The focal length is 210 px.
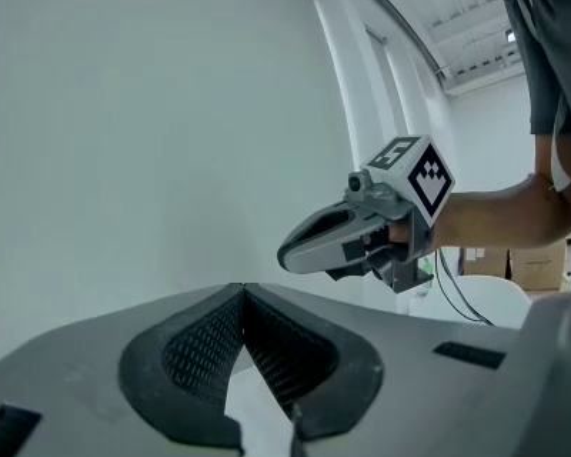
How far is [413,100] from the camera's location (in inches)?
41.82

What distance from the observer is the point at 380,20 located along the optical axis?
2.808ft

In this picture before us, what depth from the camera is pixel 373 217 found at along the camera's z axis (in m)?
0.222

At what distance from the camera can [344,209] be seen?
0.255m

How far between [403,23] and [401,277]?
1.596 m

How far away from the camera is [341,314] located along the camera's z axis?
3.53 inches

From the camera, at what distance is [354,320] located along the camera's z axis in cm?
8.5

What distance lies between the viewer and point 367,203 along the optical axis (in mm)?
236

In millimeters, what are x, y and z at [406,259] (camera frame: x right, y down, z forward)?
(127, 35, 227)

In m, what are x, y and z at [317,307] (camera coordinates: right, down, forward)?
(0.014, 0.035, 0.097)

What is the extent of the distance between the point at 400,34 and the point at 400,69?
0.236m

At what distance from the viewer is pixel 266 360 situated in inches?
4.13

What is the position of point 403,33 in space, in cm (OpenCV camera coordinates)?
(83.9, -116.2, 99.2)

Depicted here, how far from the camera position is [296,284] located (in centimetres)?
66.0
